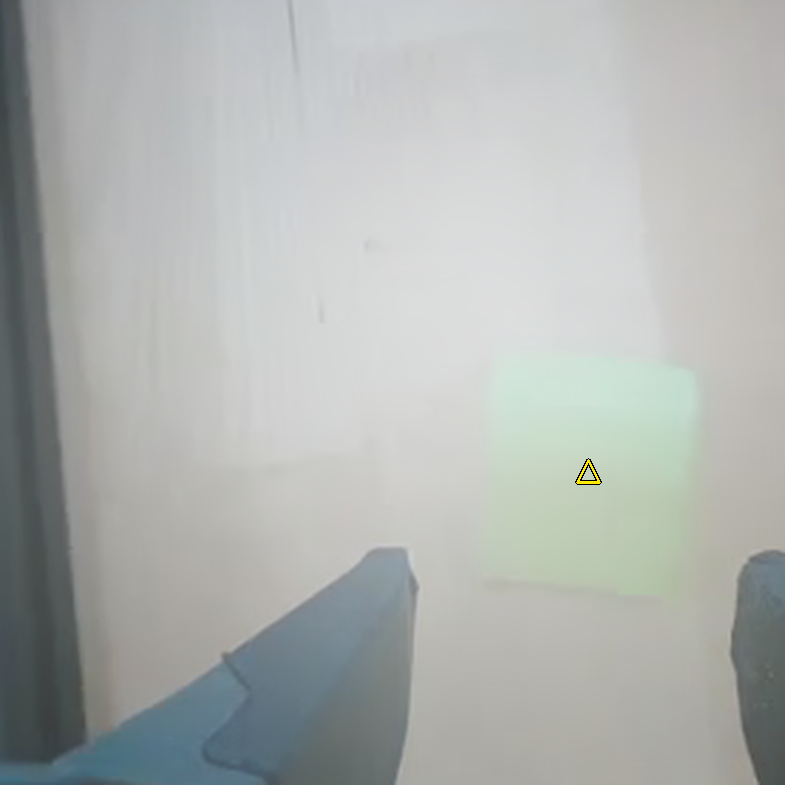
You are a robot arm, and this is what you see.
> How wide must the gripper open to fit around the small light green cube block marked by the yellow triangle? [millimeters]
32 millimetres
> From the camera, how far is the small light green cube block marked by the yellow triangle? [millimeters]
144 millimetres
